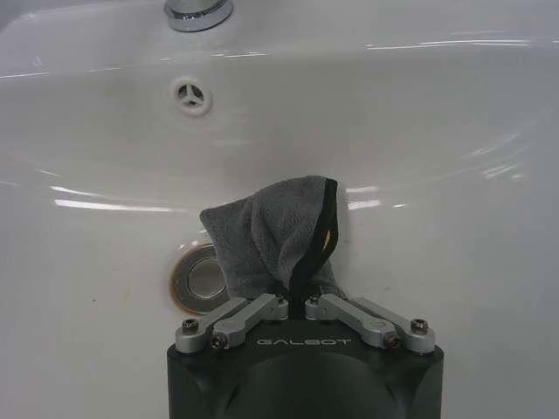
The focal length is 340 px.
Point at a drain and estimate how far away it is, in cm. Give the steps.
Position in the image: (193, 98)
Edge pixels: (174, 82), (206, 111)
Apparent size = √((206 - 174)² + (111 - 82)²) = 43 px
Physical size ≈ 2.9 cm
Depth = focal length × physical size / apparent size = 340 × 2.9 / 43 = 22.9 cm
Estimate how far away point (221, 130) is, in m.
0.261
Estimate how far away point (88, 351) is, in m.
0.267
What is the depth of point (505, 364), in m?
0.214
